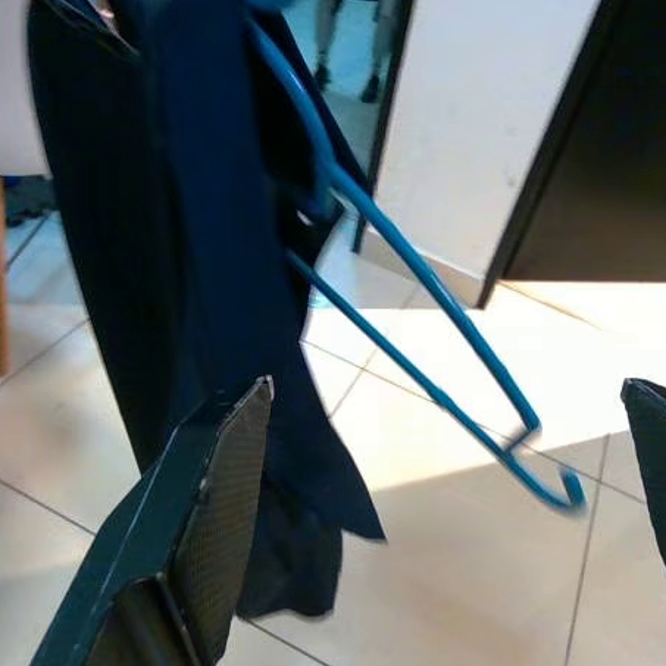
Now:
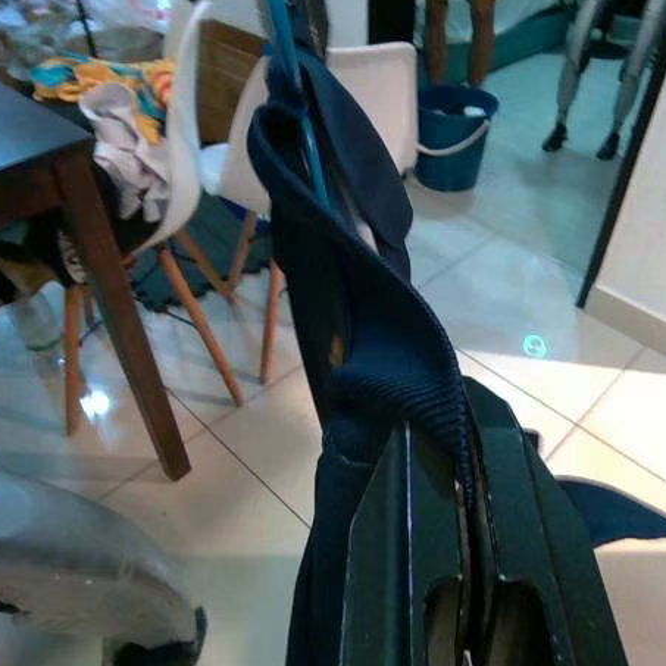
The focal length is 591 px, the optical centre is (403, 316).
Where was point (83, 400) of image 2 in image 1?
out of view
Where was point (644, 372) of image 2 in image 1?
[419, 310]
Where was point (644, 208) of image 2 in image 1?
[405, 150]
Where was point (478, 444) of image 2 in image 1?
on the gripper
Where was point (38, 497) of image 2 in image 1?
out of view
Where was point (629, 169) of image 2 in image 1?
[388, 111]
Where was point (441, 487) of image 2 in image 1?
on the gripper
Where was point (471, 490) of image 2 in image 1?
on the gripper
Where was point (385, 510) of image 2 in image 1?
on the gripper
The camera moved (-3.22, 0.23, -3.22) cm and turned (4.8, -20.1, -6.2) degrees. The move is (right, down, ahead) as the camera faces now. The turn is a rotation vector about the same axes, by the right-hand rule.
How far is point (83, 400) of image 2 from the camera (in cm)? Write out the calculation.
In image 1: out of view, so can't triangulate
Depth by eye ≈ 127.3 cm
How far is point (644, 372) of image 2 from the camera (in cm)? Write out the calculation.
In image 1: (419, 310)
Lens distortion: small
Corrected for the turn = (419, 310) rotated by (-4.8, 20.1, 6.2) degrees = (635, 375)
Shift in x = 635 - 644 = -9 px, too small to triangulate
Depth by eye ≈ 126.3 cm
